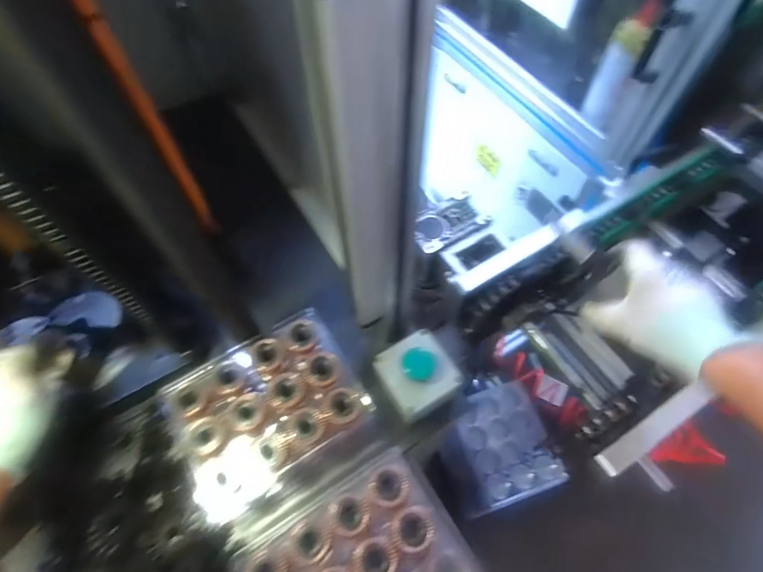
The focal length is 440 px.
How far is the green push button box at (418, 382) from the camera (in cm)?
52.1
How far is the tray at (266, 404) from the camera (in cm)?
47.7
